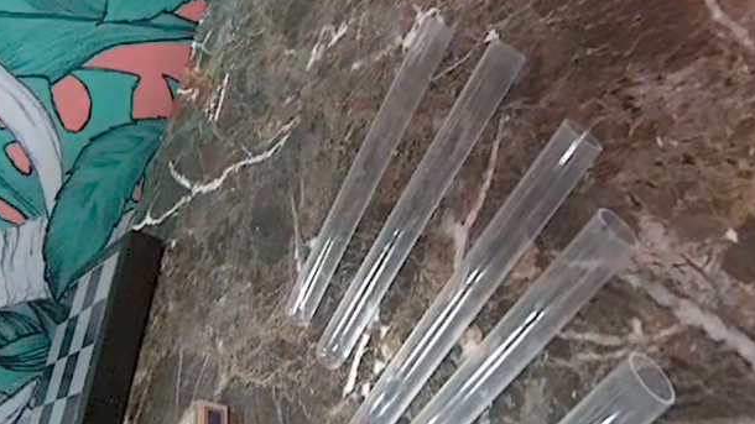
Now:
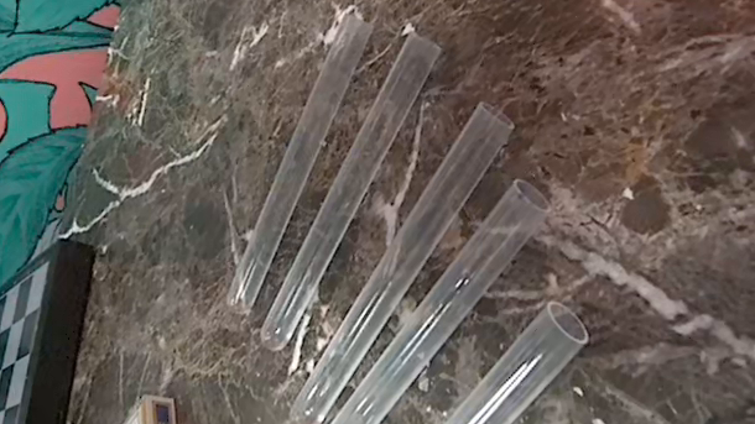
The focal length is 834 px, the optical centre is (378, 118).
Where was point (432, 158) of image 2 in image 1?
[509, 177]
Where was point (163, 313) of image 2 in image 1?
[224, 315]
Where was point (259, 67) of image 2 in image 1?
[335, 68]
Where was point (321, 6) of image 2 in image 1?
[402, 8]
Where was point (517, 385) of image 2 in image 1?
out of view
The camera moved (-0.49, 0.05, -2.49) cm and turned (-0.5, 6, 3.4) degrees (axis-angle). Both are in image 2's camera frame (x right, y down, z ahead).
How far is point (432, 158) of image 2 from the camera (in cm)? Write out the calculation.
In image 1: (509, 177)
Lens distortion: small
Without the rotation = (509, 177) rotated by (0.5, -6, -3.4) degrees = (424, 164)
Parallax in x = 424 - 432 = -8 px, too small to triangulate
Depth by eye ~ 33.3 cm
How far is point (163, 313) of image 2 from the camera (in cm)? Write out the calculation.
In image 1: (224, 315)
Lens distortion: small, but non-square pixels can throw off triangulation
Depth by eye ~ 49.4 cm
